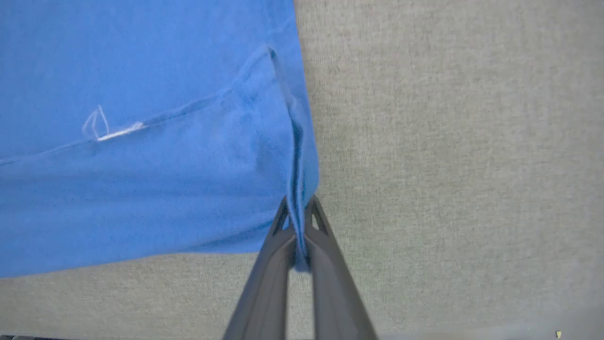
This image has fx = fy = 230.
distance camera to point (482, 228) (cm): 13.3
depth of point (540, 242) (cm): 13.2
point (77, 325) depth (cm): 14.4
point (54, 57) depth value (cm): 13.2
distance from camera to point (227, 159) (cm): 12.9
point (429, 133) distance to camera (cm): 13.0
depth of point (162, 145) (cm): 13.3
